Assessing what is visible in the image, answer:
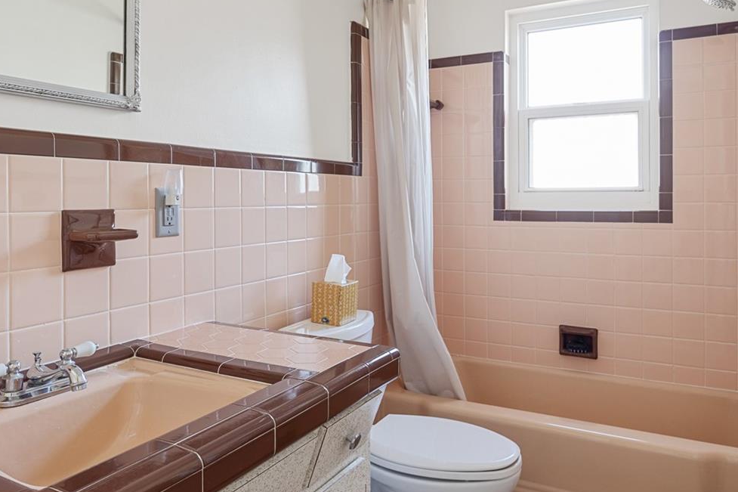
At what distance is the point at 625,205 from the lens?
8.86 ft

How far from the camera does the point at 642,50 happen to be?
264 centimetres

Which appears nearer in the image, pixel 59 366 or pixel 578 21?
pixel 59 366

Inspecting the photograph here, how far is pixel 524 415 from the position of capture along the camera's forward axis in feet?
7.47

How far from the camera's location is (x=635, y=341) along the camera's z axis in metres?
2.68

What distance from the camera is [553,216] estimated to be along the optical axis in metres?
2.80

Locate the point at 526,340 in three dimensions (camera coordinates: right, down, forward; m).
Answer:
(0.74, 0.44, 2.89)

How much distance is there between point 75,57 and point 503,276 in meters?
2.17

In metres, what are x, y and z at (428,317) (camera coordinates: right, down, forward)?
(0.24, 0.28, 2.47)

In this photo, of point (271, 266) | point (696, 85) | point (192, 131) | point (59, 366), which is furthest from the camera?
point (696, 85)

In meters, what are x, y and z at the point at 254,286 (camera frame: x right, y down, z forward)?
(-0.36, 0.12, 1.86)

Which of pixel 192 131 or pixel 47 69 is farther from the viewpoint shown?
pixel 192 131

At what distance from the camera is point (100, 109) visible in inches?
53.0

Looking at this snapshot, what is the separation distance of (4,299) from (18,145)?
1.01ft

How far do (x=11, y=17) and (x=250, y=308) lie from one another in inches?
40.1

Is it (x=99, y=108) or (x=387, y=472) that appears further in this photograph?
(x=387, y=472)

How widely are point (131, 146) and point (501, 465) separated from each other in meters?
1.32

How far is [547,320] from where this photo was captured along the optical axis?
112 inches

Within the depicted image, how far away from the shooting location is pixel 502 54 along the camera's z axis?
2.81 meters

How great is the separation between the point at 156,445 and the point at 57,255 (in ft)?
2.00

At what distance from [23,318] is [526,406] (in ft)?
7.46

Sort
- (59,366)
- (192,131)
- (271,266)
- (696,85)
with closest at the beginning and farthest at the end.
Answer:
(59,366) < (192,131) < (271,266) < (696,85)

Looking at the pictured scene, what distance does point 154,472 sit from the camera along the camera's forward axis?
79cm
